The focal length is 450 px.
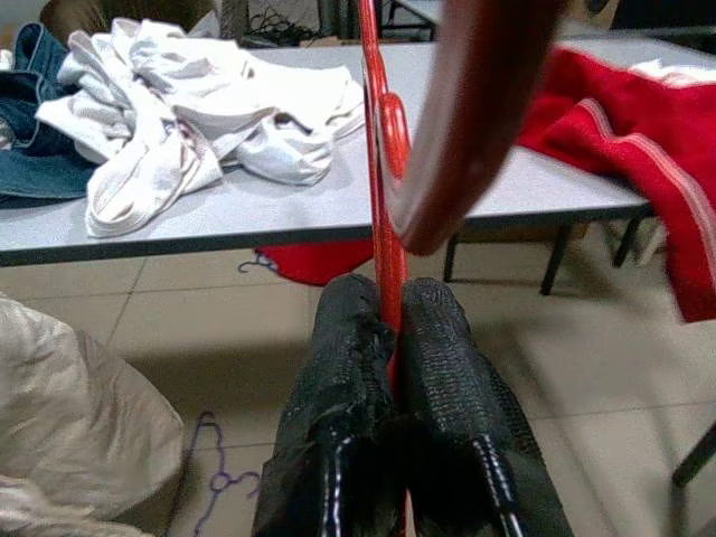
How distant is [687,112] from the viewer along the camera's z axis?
0.43 m

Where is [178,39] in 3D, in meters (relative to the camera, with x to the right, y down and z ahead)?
(-0.208, -0.260, 0.524)

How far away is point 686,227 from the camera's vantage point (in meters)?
0.38

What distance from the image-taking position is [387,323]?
7.3cm

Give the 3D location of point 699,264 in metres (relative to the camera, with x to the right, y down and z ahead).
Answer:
(0.290, 0.001, 0.382)

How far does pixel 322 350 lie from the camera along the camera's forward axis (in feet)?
0.22

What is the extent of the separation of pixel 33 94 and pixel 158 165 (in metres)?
0.19

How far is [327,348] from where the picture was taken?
0.07m

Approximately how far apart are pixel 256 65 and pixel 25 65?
0.26 meters

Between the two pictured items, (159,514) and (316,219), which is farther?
(159,514)

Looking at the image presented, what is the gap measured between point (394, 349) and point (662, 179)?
42.1 cm

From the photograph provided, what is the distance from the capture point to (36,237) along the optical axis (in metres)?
0.36

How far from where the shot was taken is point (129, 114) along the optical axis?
42.1 centimetres

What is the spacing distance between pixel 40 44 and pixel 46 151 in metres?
0.19

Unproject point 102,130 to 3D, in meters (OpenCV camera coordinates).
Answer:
(-0.239, -0.125, 0.423)

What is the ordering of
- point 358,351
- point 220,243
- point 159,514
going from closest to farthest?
1. point 358,351
2. point 220,243
3. point 159,514

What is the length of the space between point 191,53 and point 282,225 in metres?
0.25

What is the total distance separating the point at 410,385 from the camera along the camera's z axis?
0.211ft

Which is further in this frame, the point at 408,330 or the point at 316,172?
the point at 316,172

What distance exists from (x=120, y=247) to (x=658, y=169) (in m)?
0.46

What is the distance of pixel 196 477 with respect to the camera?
92.6cm

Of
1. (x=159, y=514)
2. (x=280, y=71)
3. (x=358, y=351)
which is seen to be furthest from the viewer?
(x=159, y=514)

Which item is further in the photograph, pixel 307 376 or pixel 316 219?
pixel 316 219
